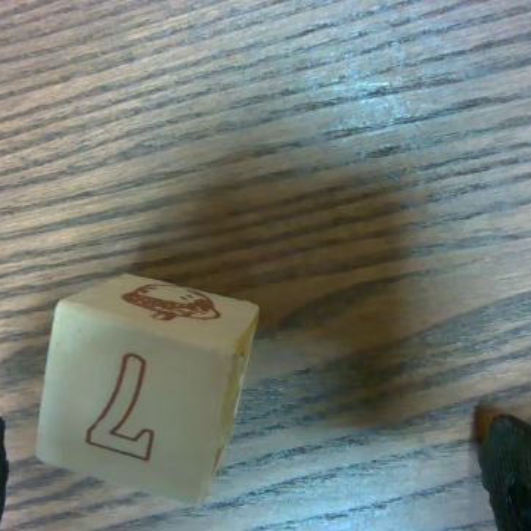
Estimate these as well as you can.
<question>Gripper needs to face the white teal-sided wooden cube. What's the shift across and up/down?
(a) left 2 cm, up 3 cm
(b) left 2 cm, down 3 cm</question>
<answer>(a)</answer>
